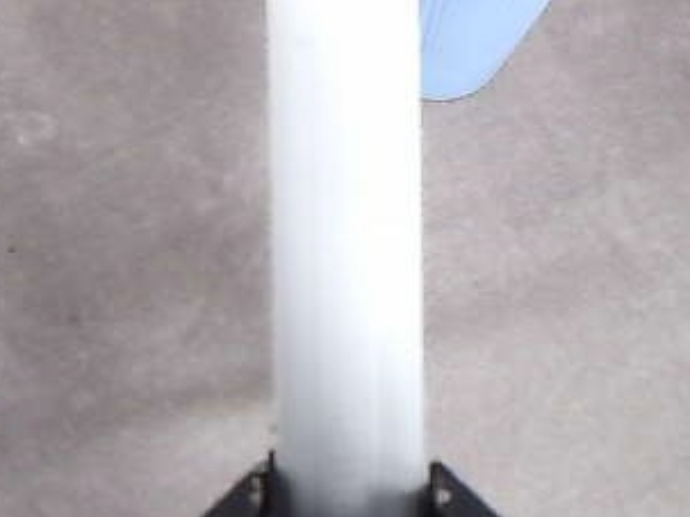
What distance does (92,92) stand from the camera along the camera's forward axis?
1.224ft

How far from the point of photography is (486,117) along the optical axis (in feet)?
1.257

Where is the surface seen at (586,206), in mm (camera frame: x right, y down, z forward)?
(87, -19, 374)

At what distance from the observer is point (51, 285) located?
34.7 cm

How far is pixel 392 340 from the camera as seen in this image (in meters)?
0.117

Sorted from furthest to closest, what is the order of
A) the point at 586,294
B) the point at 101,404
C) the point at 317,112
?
the point at 586,294 → the point at 101,404 → the point at 317,112

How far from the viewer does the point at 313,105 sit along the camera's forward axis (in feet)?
0.379

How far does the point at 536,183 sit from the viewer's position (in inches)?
14.78

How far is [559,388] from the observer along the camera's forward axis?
349 millimetres

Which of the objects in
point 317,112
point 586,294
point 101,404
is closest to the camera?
point 317,112

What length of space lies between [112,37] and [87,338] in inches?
4.50

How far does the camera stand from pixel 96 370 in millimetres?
338

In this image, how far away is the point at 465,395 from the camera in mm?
346

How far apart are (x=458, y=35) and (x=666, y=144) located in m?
0.104

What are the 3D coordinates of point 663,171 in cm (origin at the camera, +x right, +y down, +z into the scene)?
(11.7, -3.2, 38.1)

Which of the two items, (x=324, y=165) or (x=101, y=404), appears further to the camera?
(x=101, y=404)

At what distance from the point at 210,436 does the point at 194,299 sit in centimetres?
4.7

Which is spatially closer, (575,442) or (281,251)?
(281,251)

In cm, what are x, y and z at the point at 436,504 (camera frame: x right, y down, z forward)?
(1.0, 2.8, 11.7)

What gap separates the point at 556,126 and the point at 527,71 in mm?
25

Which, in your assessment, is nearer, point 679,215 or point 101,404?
point 101,404

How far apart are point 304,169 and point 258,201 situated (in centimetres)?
24.8

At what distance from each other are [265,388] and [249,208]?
0.065 m
